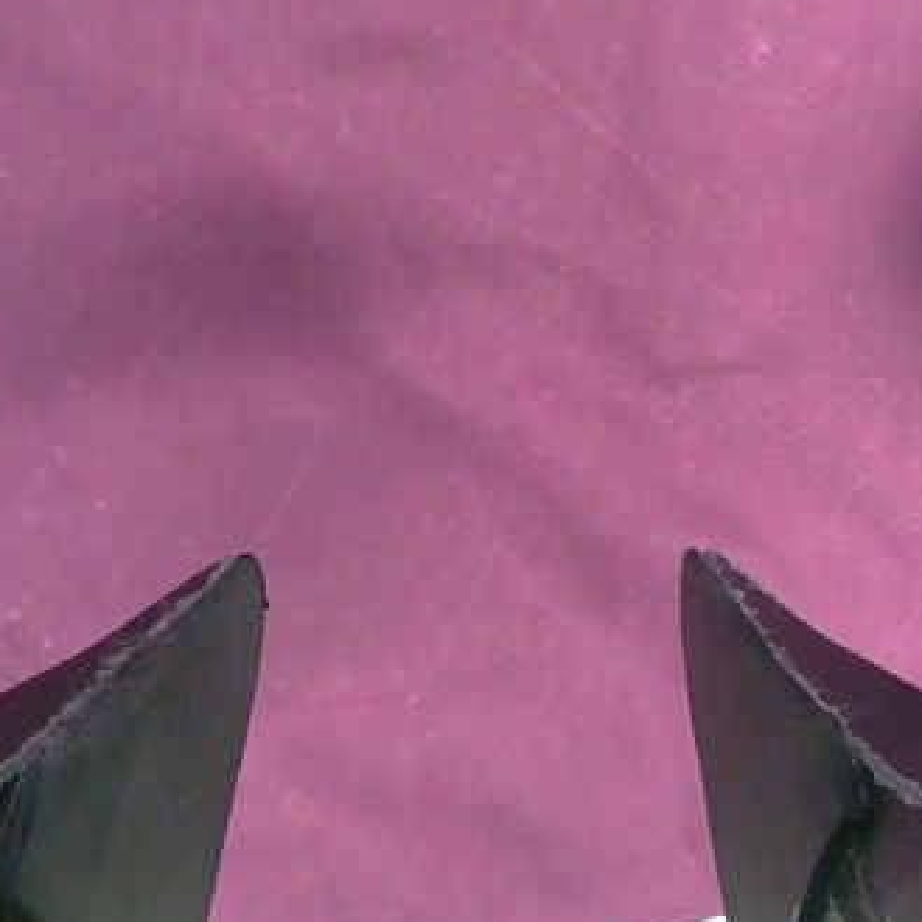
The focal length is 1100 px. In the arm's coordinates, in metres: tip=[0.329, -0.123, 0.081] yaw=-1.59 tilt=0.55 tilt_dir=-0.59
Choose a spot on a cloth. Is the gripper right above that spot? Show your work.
Cloth: pixel (438, 161)
Going straight down, the gripper lands at: (375, 390)
Gap right in the image ≈ 0.013 m
Gap up in the image ≈ 0.042 m
Image right, in the arm's axes = (cos(yaw), sin(yaw)) = (cos(-1.59), sin(-1.59)) = (-0.019, -1.000)
Image up, in the arm's axes = (-sin(yaw), cos(yaw)) = (1.000, -0.019)
Move = gap right × image right + gap up × image up = 0.013 × (-0.019, -1.000) + 0.042 × (1.000, -0.019) = (0.042, -0.014) m
Target = tip + move = (0.329, -0.123) + (0.042, -0.014) = (0.371, -0.137) m
Distance to move = √(0.042² + (-0.014)²) = 0.044 m
Lined up (within 0.02 m)? 0.044 ≥ 0.02, so no
